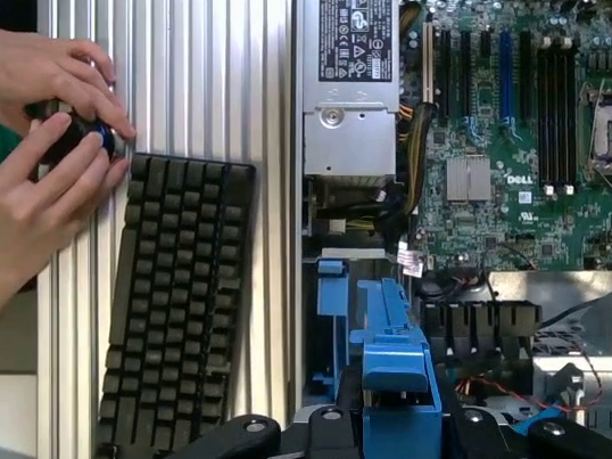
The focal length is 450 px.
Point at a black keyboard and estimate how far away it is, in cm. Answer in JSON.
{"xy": [171, 305], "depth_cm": 44.5}
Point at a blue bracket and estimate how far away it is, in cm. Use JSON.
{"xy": [395, 385], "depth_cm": 10.7}
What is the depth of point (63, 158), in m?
0.415
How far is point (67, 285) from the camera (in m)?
0.475
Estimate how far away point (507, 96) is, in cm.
45.4
